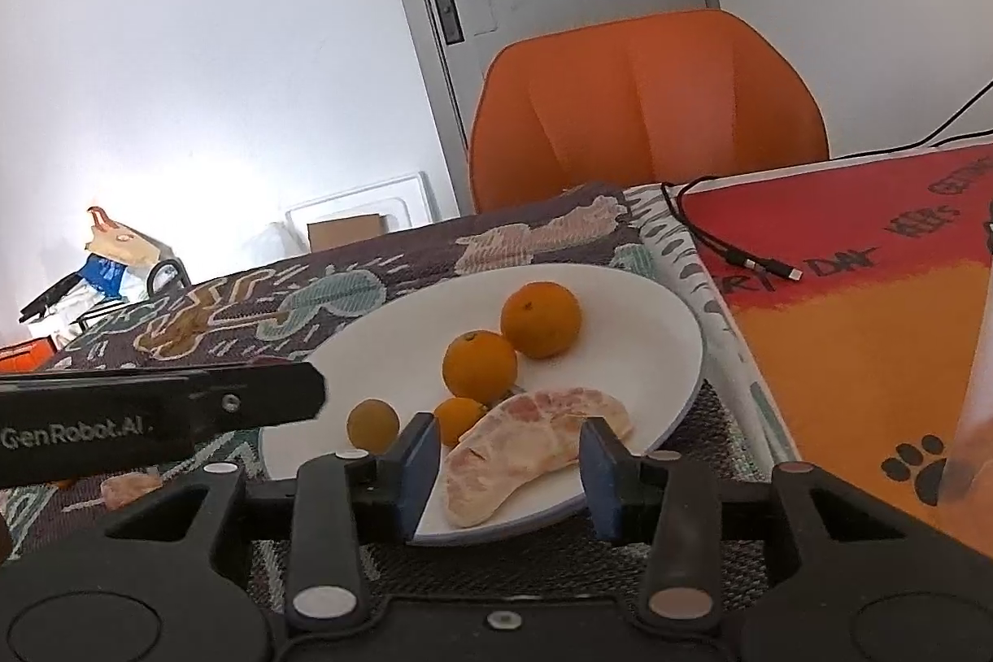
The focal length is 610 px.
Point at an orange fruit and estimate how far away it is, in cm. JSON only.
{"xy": [539, 315], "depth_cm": 30.8}
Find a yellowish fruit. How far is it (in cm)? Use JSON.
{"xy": [372, 422], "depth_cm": 27.4}
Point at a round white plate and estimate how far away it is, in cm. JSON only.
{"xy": [639, 349], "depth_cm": 28.1}
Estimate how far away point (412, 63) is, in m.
1.667
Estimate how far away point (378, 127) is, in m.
1.744
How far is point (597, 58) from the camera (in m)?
0.800
